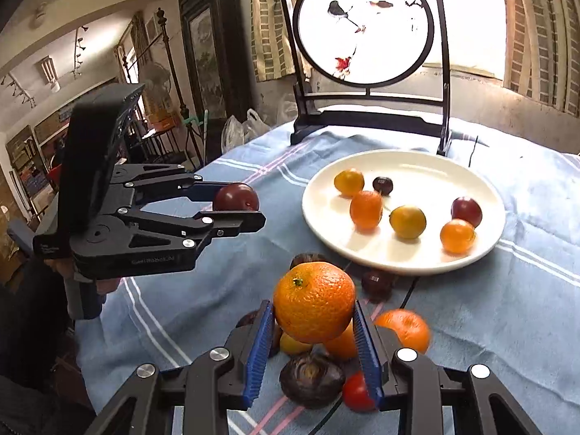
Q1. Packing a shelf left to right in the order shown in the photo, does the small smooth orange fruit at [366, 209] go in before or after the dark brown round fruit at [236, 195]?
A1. after

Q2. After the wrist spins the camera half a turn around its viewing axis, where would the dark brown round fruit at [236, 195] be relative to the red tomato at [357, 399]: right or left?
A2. right

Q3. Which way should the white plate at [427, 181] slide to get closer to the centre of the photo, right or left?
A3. left

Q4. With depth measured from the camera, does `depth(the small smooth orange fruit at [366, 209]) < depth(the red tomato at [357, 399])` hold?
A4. no

